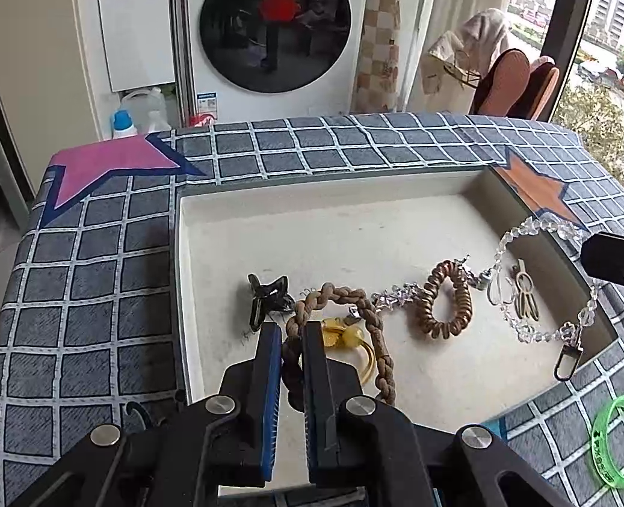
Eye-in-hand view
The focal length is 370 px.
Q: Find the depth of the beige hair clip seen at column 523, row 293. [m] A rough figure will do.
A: 0.26m
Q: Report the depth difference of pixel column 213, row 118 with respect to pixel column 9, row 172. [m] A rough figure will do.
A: 0.34m
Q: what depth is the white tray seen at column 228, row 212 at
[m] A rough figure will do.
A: 0.28m
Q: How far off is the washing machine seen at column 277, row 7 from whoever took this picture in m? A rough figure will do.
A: 0.96m
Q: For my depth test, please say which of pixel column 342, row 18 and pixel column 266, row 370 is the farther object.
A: pixel column 342, row 18
